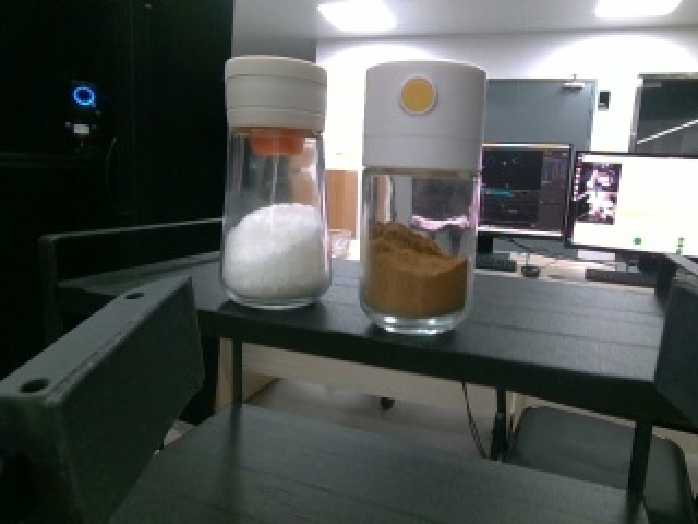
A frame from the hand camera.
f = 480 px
What's nearer the camera in this picture, the spot at pixel 430,191 or the spot at pixel 694,88?
the spot at pixel 430,191
More than 0.7 metres between the camera and the spot at pixel 566,223? Reply YES or NO.
YES
depth from camera for the spot at pixel 169,191
Roughly is fine.
~1.6 metres
